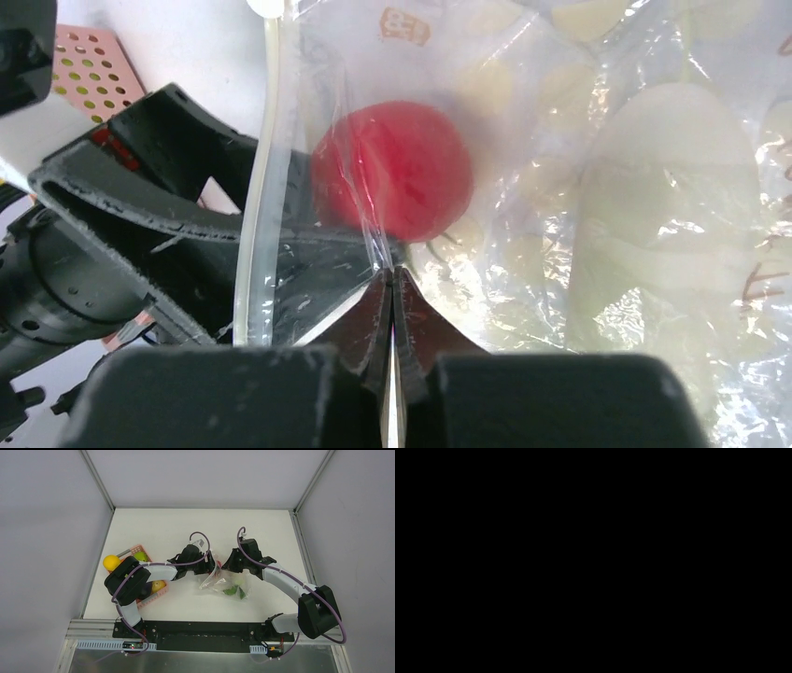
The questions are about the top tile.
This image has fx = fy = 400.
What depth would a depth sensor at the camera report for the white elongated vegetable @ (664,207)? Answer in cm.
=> About 16.1 cm
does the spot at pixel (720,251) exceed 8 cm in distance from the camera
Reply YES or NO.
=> YES
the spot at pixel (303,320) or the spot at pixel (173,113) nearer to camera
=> The spot at pixel (303,320)
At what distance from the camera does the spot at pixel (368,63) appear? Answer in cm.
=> About 22.9 cm
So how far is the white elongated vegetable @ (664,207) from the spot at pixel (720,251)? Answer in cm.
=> About 2.6 cm
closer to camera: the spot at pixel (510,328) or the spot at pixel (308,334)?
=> The spot at pixel (308,334)
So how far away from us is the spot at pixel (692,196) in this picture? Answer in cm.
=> About 15.5 cm
